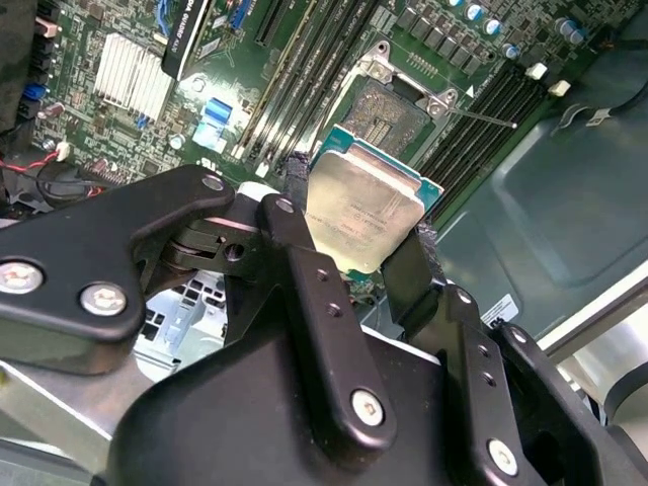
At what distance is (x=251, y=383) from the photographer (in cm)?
6.3

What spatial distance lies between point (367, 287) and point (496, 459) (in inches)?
11.74

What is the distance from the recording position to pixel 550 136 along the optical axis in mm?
267

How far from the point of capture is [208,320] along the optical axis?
28.3 centimetres

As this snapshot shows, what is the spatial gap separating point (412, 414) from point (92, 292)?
0.059m

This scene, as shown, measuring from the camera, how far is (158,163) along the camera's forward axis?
30.4 centimetres

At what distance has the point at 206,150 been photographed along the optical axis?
0.296 metres

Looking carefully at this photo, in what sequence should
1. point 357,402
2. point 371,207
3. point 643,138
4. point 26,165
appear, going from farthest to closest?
point 26,165, point 643,138, point 371,207, point 357,402

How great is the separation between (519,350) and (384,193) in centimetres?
6.4

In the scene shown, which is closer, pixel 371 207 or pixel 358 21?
pixel 371 207

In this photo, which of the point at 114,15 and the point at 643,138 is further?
the point at 114,15

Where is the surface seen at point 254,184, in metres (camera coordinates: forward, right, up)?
(0.125, -0.021, 0.017)

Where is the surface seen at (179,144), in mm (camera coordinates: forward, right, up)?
(292, -104, 70)

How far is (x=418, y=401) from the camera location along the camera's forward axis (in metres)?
0.079

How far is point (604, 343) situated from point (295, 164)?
0.329 m

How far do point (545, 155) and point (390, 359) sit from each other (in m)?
0.237

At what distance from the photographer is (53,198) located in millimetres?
306

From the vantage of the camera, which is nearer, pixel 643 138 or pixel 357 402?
pixel 357 402

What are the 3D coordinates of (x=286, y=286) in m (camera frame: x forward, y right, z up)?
(0.084, -0.008, -0.009)

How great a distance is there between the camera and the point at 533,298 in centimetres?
21.3

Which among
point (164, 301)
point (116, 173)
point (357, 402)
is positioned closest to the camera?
point (357, 402)

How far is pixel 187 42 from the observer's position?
0.192 m

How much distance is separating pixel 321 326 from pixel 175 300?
1.001 ft
